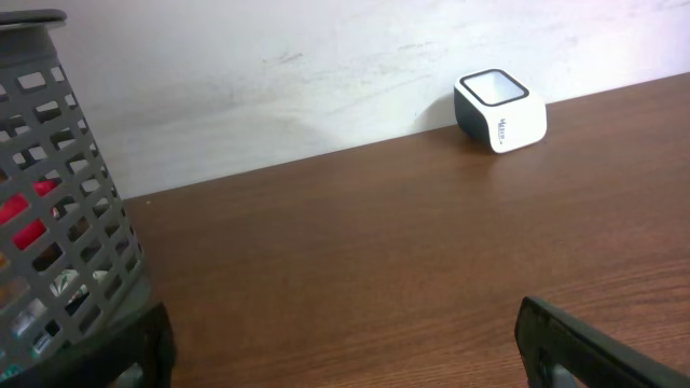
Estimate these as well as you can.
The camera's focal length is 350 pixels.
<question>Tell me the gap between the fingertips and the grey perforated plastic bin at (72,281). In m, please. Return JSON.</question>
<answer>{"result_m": 0.288}</answer>
